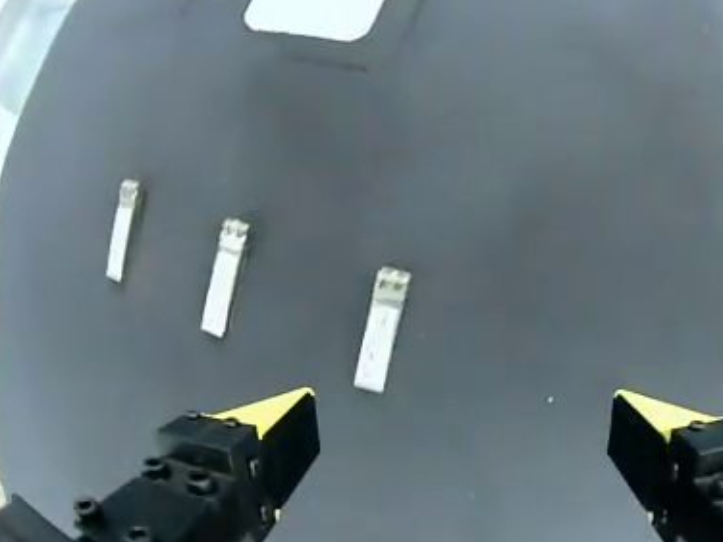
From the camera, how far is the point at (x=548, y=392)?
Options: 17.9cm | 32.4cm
17.9cm

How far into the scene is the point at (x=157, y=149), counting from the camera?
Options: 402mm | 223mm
223mm

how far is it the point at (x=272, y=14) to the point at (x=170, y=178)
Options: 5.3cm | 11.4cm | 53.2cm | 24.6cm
11.4cm

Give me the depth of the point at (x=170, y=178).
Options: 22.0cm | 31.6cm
22.0cm

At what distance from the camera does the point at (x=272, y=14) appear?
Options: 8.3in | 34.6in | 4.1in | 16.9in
8.3in

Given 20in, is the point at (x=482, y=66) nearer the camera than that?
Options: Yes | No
Yes

